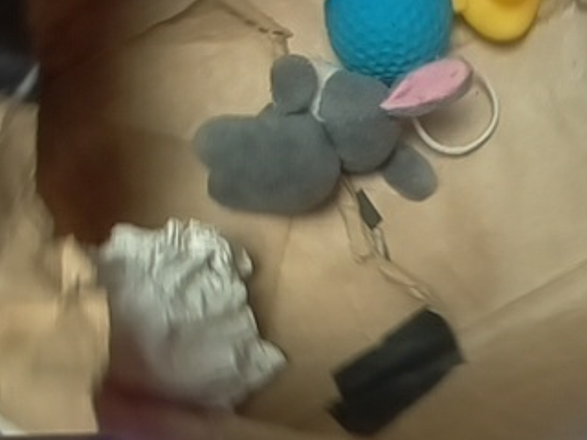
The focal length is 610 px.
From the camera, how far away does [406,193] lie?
216 mm

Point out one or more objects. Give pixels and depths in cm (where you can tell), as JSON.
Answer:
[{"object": "white ring", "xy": [465, 129]}, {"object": "white paper", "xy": [188, 308]}, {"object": "blue ball", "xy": [386, 13], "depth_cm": 18.7}, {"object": "grey plush toy", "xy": [303, 143]}]

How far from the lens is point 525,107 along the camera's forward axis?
20.8cm

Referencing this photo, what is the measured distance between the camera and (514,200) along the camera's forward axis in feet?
0.69

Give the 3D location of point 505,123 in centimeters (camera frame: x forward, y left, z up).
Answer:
(21.0, -7.5, 3.5)

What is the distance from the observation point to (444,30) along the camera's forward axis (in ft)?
0.63

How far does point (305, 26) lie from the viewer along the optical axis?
220 mm

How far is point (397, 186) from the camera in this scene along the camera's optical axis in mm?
216

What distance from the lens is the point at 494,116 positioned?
21.0 cm

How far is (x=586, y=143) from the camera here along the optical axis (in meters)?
0.20
